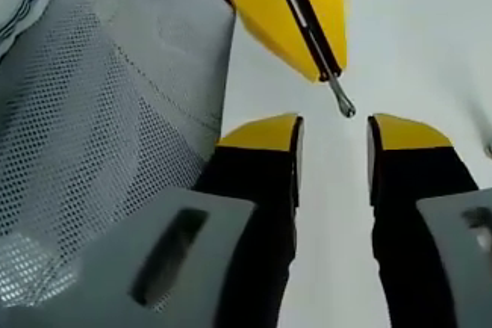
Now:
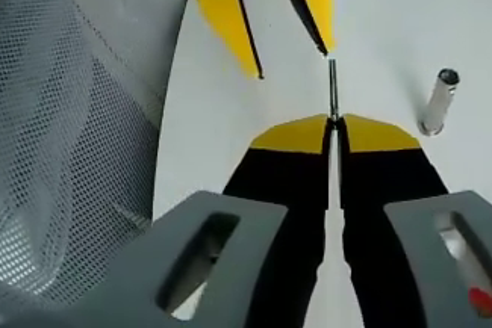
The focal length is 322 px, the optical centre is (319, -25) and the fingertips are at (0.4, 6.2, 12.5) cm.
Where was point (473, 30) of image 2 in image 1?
out of view
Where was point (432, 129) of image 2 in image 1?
out of view
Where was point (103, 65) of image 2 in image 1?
[150, 104]
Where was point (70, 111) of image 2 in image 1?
[118, 153]
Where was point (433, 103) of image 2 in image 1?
out of view
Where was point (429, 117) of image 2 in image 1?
out of view
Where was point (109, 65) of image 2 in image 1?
[156, 104]
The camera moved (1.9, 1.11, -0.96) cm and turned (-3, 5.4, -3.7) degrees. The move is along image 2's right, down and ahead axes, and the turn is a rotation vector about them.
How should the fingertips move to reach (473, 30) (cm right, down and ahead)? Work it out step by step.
Match in image 1: out of view, so can't triangulate
Depth by eye ≈ 27.9 cm
Right of the camera ≈ 14.7 cm
Down from the camera ≈ 5.3 cm
From the fingertips = (right, down, depth) - fingertips = (14.7, 5.3, 27.9) - (0.4, 6.2, 12.5) = (14.3, -0.9, 15.4) cm
If I closed now, would that point be between the fingertips? no
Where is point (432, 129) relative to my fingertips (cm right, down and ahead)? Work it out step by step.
Match in image 1: out of view, so can't triangulate
Depth by eye ≈ 19.7 cm
Right of the camera ≈ 7.9 cm
Down from the camera ≈ 10.8 cm
From the fingertips = (right, down, depth) - fingertips = (7.9, 10.8, 19.7) - (0.4, 6.2, 12.5) = (7.5, 4.6, 7.2) cm
If I closed now, would that point be between the fingertips? no
